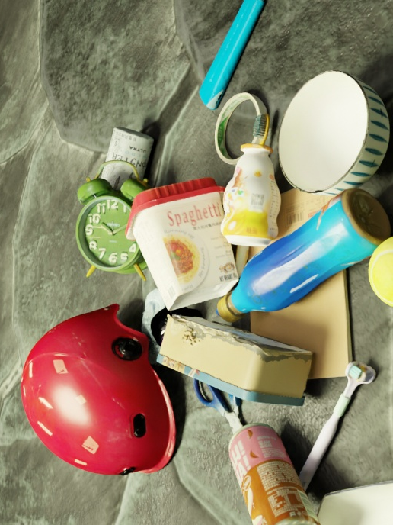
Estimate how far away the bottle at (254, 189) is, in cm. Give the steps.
Endpoints: (254, 143), (249, 246)
Physical span ≈ 11.2 cm
Span in pixels = sqrt((254 - 249)^2 + (246 - 143)^2) = 103 px
Focal length ≈ 700 px
Depth = focal length * physical span / span in pixels = 700 * 11.2 / 103 = 76.1 cm
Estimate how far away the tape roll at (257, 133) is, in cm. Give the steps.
Endpoints: (235, 94), (235, 165)
Physical span ≈ 8.5 cm
Span in pixels = 165 - 94 = 71 px
Depth = focal length * physical span / span in pixels = 700 * 8.5 / 71 = 83.8 cm
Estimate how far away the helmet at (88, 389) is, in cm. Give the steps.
Endpoints: (110, 304), (110, 475)
Physical span ≈ 22.4 cm
Span in pixels = 475 - 304 = 171 px
Depth = focal length * physical span / span in pixels = 700 * 22.4 / 171 = 91.7 cm
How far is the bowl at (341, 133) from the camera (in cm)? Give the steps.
Endpoints: (333, 70), (333, 195)
Physical span ≈ 12.1 cm
Span in pixels = 195 - 70 = 125 px
Depth = focal length * physical span / span in pixels = 700 * 12.1 / 125 = 67.8 cm
